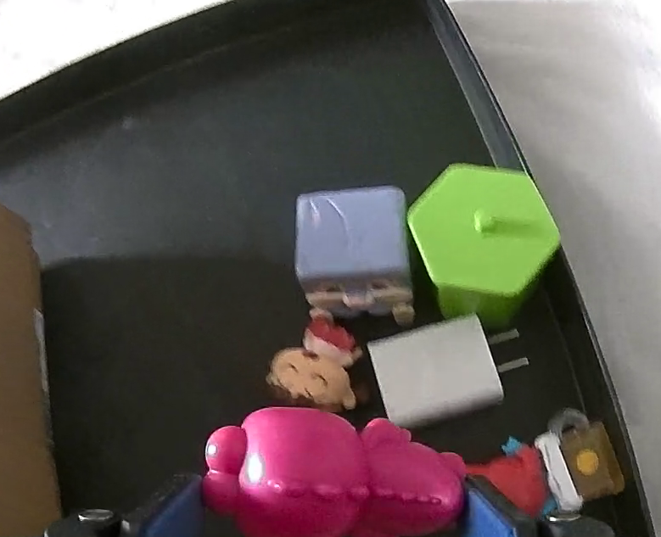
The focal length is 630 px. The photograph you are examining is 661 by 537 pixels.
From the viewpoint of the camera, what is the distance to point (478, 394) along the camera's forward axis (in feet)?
0.796

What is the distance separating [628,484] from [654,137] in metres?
0.176

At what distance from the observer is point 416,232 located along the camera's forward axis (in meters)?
0.246

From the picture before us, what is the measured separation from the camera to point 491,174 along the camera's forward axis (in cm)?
24.9

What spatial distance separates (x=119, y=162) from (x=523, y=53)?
9.60 inches

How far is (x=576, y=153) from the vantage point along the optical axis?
0.296 m

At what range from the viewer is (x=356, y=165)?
321mm

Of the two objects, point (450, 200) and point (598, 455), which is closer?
point (598, 455)

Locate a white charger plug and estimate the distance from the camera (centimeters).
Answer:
[437, 382], 24.7 centimeters

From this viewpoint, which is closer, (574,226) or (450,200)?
(450,200)

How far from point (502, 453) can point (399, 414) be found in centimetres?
4.6

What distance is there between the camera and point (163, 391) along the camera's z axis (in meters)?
0.288

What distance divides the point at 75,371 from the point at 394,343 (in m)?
0.167

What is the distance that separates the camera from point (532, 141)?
1.005 feet

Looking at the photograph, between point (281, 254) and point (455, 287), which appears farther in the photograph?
point (281, 254)

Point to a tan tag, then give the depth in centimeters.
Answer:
[590, 463], 21.6 centimeters

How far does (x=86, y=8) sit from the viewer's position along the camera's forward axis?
1.559ft

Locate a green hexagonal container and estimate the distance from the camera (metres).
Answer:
(483, 237), 0.238 metres

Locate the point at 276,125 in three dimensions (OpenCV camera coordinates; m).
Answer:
(-0.030, -0.080, 0.344)

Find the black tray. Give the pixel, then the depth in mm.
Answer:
(187, 131), 358 mm

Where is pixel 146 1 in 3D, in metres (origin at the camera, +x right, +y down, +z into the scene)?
(-0.144, -0.214, 0.455)
